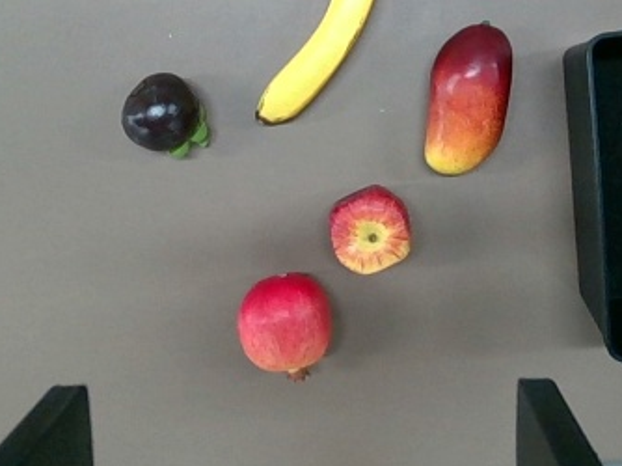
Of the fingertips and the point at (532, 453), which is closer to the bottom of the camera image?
The point at (532, 453) is nearer the bottom of the camera image than the fingertips.

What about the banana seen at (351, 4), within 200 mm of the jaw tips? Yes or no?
No

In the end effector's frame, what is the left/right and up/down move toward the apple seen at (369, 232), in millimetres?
It's 22 mm to the right and 55 mm down in the gripper's frame.

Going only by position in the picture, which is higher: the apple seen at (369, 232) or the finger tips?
The apple seen at (369, 232) is higher in the picture.

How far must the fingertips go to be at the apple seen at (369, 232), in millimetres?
Something like 396 mm.

